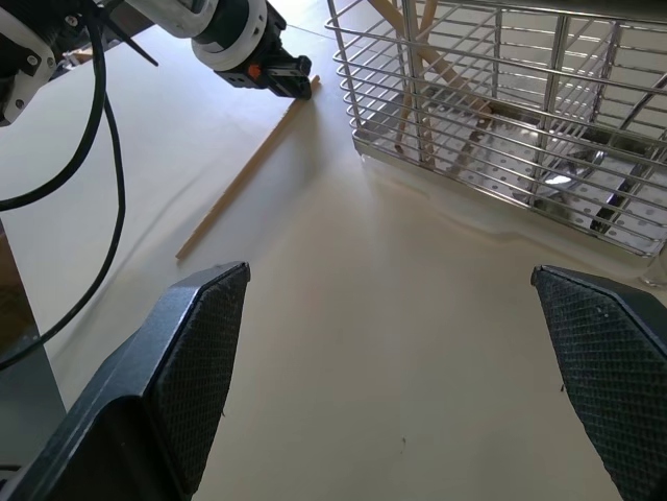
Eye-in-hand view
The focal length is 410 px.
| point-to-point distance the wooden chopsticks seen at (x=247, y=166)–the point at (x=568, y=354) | 31.2 centimetres |
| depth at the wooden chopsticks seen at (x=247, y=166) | 35.8 centimetres |
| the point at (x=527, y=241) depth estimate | 24.4 centimetres |
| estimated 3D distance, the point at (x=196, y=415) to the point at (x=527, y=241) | 22.7 centimetres |
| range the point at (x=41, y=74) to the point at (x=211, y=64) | 13.2 centimetres |
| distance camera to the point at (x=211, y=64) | 34.1 centimetres |
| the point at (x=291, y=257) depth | 28.4 centimetres |
